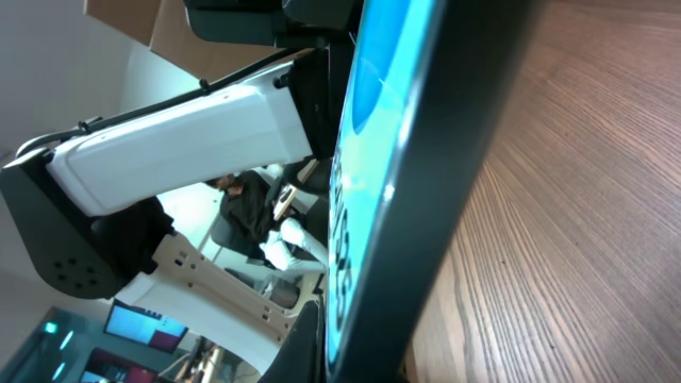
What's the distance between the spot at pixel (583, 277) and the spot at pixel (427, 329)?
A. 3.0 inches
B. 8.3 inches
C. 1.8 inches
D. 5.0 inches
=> B.
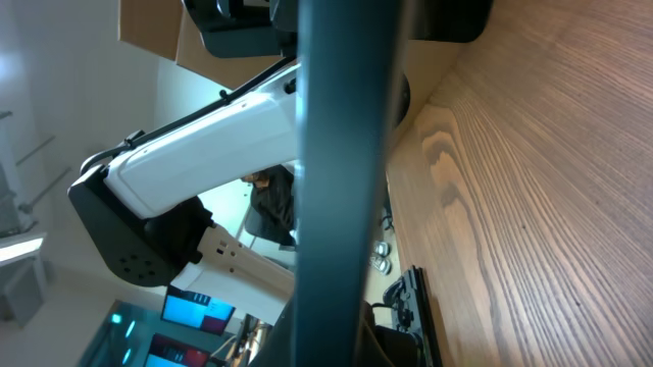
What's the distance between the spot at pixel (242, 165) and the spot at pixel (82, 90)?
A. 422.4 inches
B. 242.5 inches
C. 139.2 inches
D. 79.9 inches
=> C.
